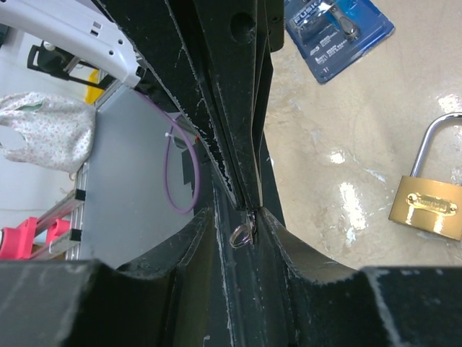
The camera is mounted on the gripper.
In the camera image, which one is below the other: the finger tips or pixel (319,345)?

Pixel (319,345) appears below the finger tips in the camera image.

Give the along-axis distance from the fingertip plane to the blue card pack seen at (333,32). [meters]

The blue card pack seen at (333,32) is 0.311 m ahead.

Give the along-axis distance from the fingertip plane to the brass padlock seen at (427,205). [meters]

The brass padlock seen at (427,205) is 0.058 m ahead.

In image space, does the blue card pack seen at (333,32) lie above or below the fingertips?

In the picture, the blue card pack seen at (333,32) is above the fingertips.

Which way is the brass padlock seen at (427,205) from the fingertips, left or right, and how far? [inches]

Estimate: 6.7 in right.

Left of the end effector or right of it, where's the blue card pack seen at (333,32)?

Easy: right.

